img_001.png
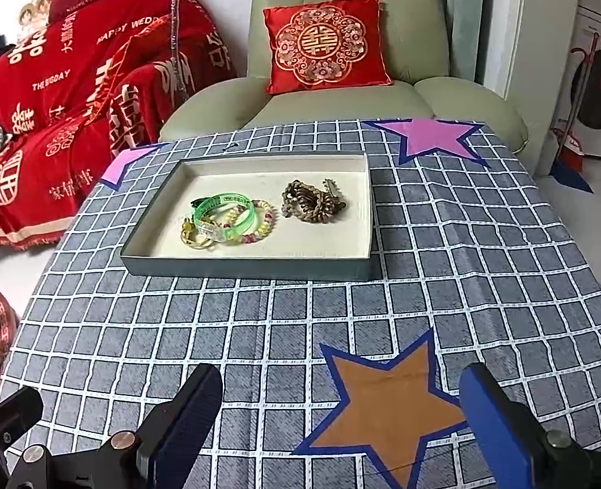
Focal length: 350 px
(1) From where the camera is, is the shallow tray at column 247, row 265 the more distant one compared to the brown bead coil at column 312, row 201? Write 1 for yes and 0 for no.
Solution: 0
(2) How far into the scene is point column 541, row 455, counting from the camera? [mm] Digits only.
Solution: 56
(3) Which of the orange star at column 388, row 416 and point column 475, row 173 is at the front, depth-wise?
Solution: orange star at column 388, row 416
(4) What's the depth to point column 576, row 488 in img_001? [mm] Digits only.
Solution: 43
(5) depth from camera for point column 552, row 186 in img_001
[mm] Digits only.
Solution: 1347
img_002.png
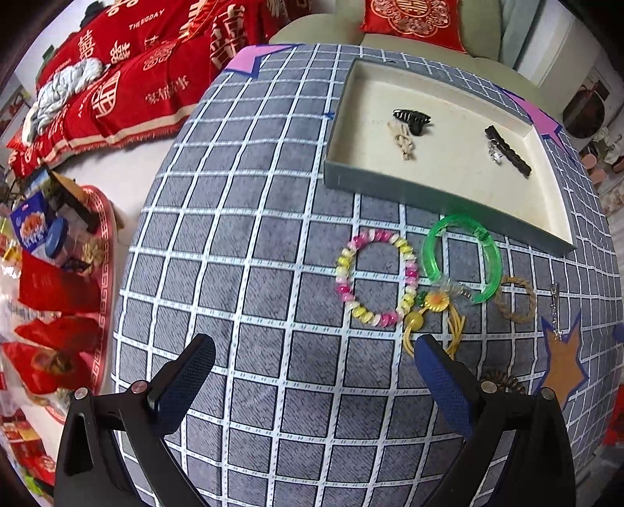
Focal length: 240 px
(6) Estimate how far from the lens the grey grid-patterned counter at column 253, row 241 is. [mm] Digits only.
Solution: 185
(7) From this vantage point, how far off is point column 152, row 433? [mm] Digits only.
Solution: 44
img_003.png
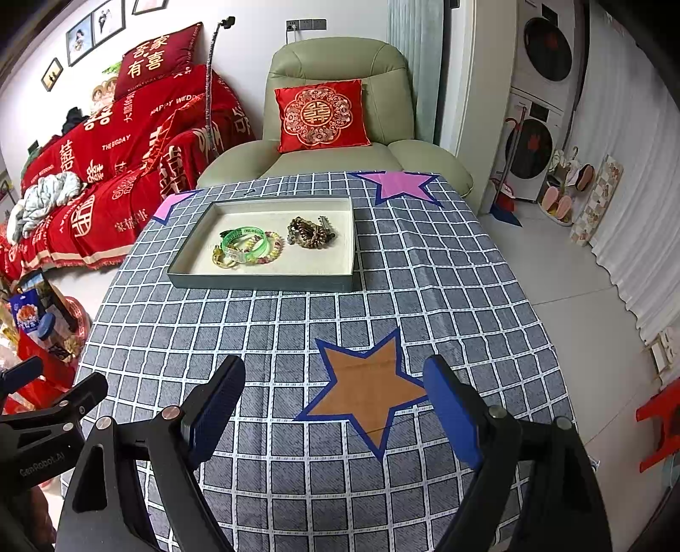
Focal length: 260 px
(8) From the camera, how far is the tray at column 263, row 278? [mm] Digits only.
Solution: 347
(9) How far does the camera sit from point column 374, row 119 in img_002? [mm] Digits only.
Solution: 221
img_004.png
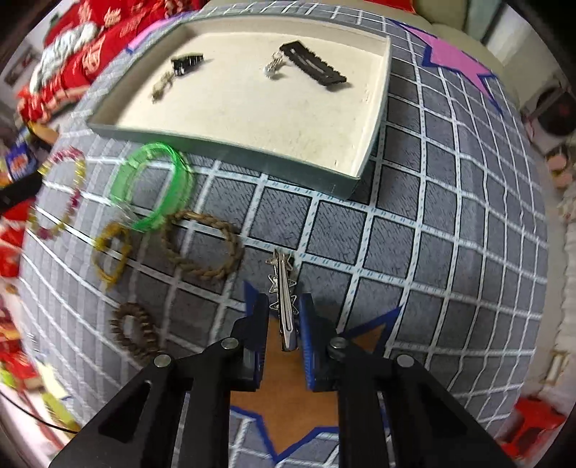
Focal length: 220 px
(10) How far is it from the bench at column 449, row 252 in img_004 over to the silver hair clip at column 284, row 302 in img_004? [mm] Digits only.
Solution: 131
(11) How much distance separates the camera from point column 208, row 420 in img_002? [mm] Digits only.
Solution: 146
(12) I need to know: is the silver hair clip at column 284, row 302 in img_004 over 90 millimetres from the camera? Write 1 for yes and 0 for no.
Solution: 1
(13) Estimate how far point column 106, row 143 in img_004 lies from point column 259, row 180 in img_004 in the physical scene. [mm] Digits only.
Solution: 204
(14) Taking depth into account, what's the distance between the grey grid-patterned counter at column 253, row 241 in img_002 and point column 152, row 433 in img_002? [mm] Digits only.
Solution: 156
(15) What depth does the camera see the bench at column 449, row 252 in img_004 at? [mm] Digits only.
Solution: 134
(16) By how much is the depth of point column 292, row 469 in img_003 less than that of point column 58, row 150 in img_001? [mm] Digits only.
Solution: 848
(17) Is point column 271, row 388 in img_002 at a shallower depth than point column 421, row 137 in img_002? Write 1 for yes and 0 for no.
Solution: 1
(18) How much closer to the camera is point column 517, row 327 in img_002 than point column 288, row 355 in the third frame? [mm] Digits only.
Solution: 146
